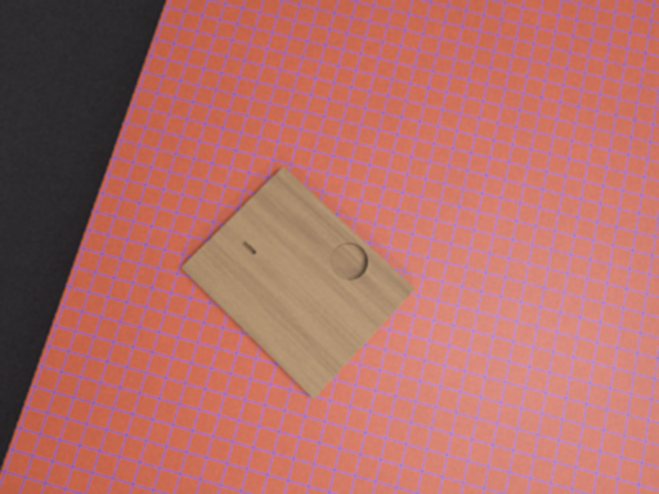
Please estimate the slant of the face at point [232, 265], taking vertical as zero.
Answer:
About 90 degrees
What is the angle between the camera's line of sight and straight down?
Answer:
About 9 degrees
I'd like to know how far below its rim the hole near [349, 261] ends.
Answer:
About 0.3 in
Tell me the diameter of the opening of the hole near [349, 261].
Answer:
About 1.3 in
